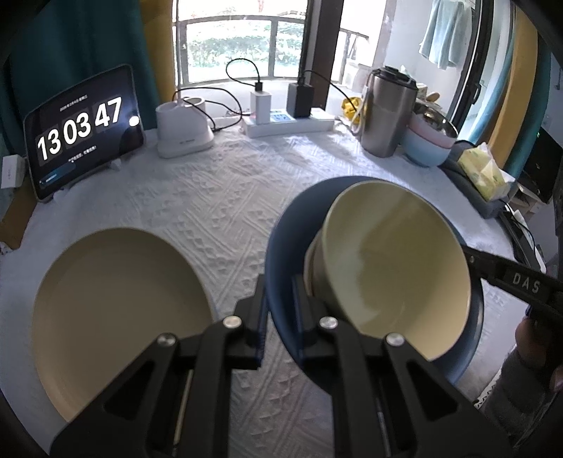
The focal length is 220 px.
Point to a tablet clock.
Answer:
(83, 130)

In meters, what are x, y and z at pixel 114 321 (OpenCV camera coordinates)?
(-0.148, 0.085, 0.138)

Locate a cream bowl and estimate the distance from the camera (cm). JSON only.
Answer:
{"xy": [394, 254], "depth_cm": 15.3}

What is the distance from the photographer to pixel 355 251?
0.497ft

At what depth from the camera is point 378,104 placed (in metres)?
0.294

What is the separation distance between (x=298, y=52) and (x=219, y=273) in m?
2.135

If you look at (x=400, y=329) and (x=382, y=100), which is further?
(x=382, y=100)

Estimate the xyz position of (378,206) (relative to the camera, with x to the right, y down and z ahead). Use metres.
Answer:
(0.071, -0.015, 0.144)

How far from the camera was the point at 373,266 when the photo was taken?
0.497ft

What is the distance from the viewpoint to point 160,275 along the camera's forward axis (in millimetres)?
165

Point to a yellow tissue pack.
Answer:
[486, 173]

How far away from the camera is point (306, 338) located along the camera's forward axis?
72 millimetres

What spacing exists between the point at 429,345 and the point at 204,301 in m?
0.153

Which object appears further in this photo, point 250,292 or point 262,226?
point 262,226

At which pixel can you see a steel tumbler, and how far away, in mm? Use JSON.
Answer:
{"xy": [387, 113], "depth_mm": 296}

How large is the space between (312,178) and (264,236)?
124 mm

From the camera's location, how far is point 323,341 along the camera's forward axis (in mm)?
73

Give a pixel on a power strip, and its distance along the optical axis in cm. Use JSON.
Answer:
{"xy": [289, 123], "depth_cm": 37.1}

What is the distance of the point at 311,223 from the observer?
148mm

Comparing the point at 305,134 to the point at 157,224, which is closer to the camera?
the point at 157,224

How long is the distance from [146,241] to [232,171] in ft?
0.552

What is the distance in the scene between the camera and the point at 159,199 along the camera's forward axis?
0.810 feet

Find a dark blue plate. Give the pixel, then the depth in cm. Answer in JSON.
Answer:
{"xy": [282, 247], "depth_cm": 12.6}
